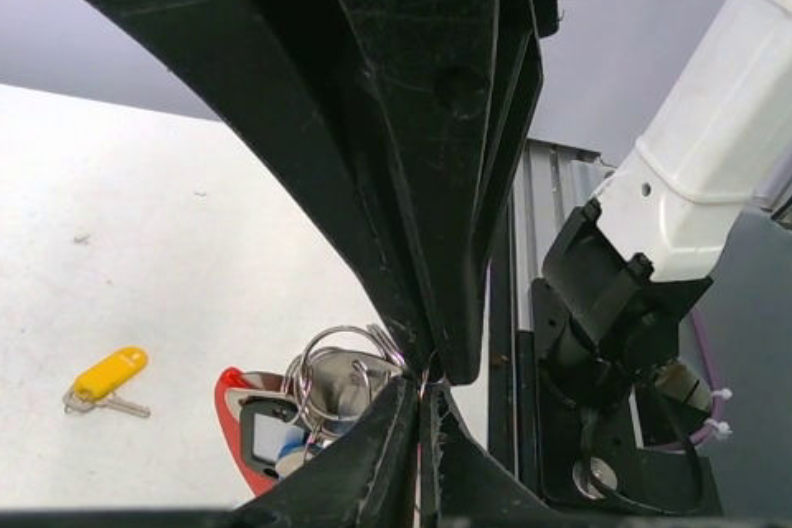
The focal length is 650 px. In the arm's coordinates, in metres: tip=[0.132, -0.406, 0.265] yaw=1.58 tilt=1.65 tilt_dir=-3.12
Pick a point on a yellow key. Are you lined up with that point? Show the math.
Yellow key: at (122, 365)
Going straight down, the gripper lands at: (418, 393)
Offset right in the picture ≈ -0.164 m
Offset up in the picture ≈ 0.176 m
Picture right, in the arm's axes = (cos(yaw), sin(yaw)) = (cos(1.58), sin(1.58)) = (-0.009, 1.000)
Picture up, in the arm's axes = (-sin(yaw), cos(yaw)) = (-1.000, -0.009)
Move = offset right × picture right + offset up × picture up = -0.164 × (-0.009, 1.000) + 0.176 × (-1.000, -0.009) = (-0.175, -0.166) m
Target = tip + move = (0.132, -0.406) + (-0.175, -0.166) = (-0.043, -0.572) m
Distance to move = √((-0.175)² + (-0.166)²) = 0.241 m
Lined up (within 0.02 m)? 0.241 ≥ 0.02, so no
